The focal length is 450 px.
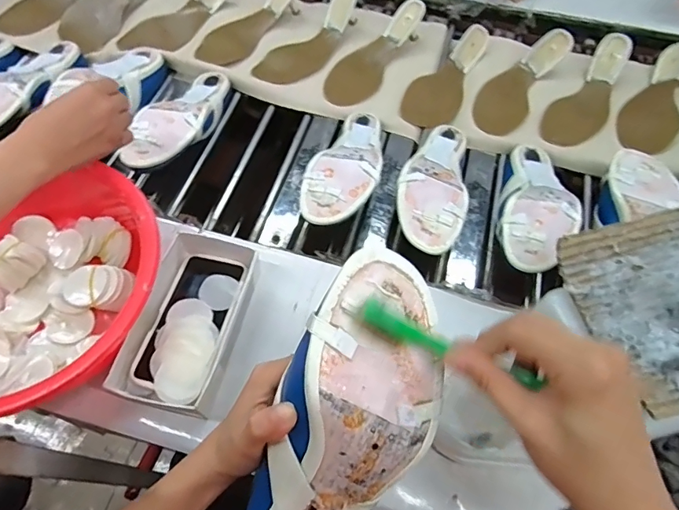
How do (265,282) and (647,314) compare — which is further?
(265,282)

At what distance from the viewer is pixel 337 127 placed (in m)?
0.758

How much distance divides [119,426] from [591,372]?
1.513 ft

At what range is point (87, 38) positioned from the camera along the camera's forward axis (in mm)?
870

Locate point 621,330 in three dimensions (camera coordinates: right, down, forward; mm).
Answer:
(230, 61, 370)

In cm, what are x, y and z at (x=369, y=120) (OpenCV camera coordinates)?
(4.8, -21.2, 71.8)

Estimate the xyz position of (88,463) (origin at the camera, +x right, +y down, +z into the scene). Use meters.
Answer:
(-0.301, 0.249, 0.544)

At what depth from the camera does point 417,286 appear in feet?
0.979

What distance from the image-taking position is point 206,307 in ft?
1.695

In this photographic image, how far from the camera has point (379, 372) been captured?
10.94 inches

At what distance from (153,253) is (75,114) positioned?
0.525 feet

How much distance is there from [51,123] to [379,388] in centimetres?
40.3

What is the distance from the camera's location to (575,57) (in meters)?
0.848

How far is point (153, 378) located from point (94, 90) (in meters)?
0.306

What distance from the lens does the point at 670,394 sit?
1.108 ft

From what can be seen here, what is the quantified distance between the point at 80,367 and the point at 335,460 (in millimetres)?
262

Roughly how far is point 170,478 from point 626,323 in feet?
1.250

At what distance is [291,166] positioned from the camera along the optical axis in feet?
2.333

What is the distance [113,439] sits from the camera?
3.960 ft

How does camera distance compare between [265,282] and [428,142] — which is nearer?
[265,282]

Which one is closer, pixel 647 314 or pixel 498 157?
pixel 647 314

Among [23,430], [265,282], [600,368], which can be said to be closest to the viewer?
[600,368]

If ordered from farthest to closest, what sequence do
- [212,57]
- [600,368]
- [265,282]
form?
1. [212,57]
2. [265,282]
3. [600,368]
